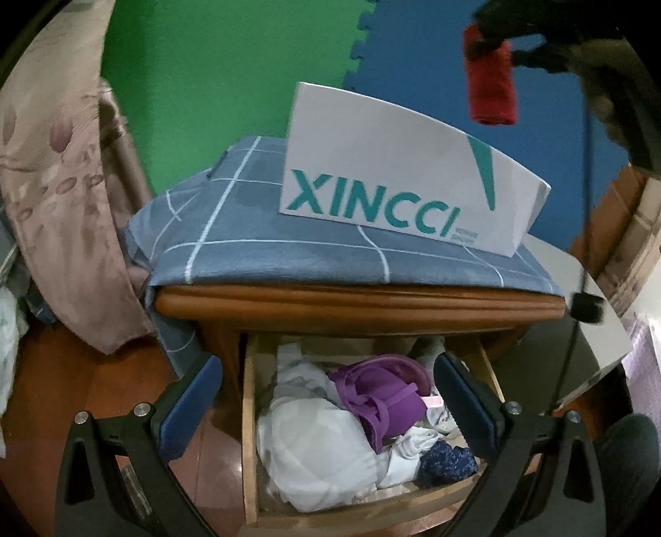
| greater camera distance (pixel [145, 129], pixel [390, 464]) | pixel [145, 129] |
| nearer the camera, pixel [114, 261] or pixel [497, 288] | pixel [497, 288] |
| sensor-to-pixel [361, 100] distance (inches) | 5.9 |
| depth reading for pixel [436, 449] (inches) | 9.3 |
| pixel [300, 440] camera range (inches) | 8.1 |
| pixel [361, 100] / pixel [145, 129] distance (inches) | 22.4 |
